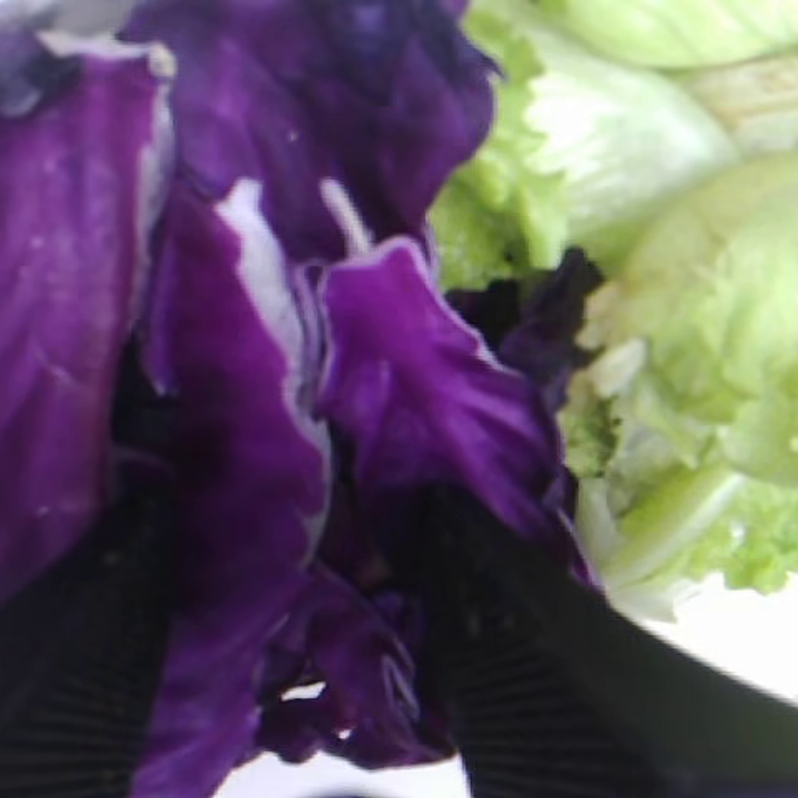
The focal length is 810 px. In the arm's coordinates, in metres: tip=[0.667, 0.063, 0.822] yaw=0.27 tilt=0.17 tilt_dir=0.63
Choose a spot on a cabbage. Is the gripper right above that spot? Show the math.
Cabbage: pixel (243, 501)
Where the gripper would land: (299, 548)
Offset right in the image ≈ -0.008 m
Offset up in the image ≈ 0.011 m
Image right, in the arm's axes = (cos(yaw), sin(yaw)) = (cos(0.27), sin(0.27)) = (0.964, 0.267)
Image up, in the arm's axes = (-sin(yaw), cos(yaw)) = (-0.267, 0.964)
Move = offset right × image right + offset up × image up = -0.008 × (0.964, 0.267) + 0.011 × (-0.267, 0.964) = (-0.011, 0.008) m
Target = tip + move = (0.667, 0.063) + (-0.011, 0.008) = (0.656, 0.071) m
Distance to move = √((-0.011)² + 0.008²) = 0.014 m
Lined up (within 0.02 m)? 0.014 < 0.02, so yes
